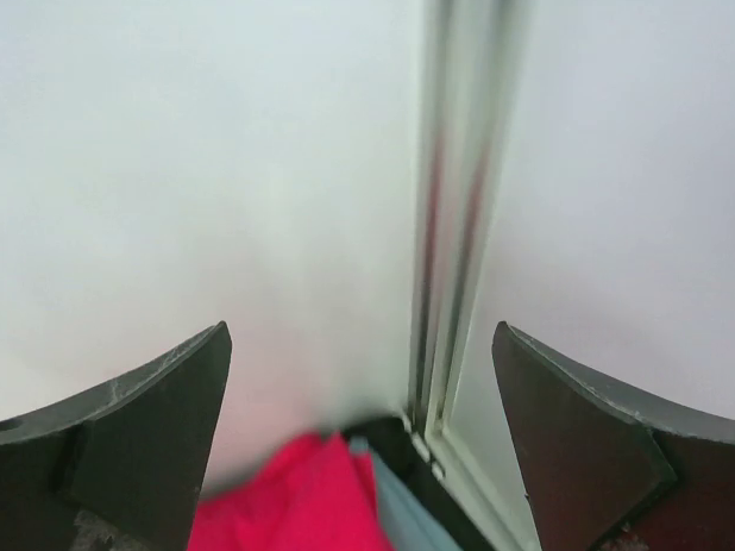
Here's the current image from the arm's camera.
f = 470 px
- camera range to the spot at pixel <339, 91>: 7.1 inches
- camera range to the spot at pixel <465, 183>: 9.0 inches
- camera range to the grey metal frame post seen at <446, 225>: 9.9 inches
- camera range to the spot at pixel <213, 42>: 5.8 inches
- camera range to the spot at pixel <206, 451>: 5.1 inches
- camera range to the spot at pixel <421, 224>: 10.2 inches
